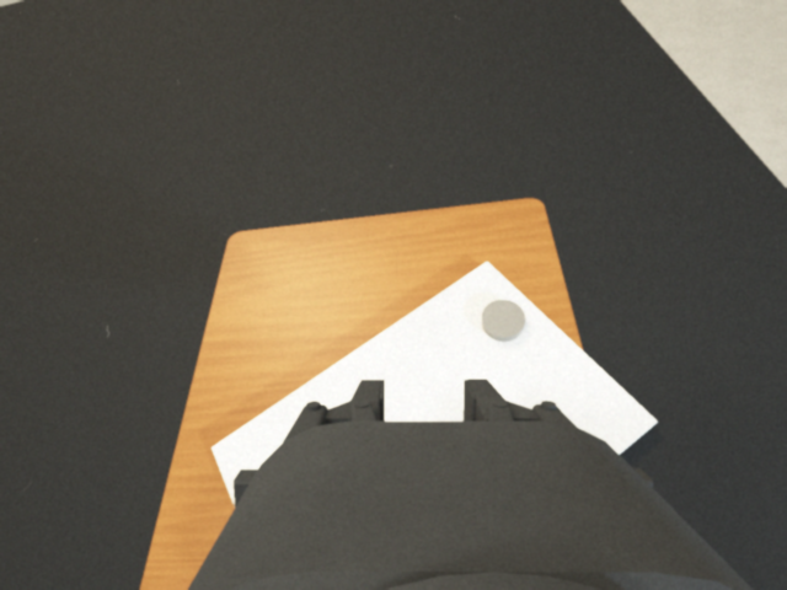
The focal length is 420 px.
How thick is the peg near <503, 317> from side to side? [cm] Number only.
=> 2.7
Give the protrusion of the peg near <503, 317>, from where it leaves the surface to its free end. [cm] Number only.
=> 0.7
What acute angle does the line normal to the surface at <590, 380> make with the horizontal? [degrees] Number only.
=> 90
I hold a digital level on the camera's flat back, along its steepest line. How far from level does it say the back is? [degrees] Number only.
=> 33
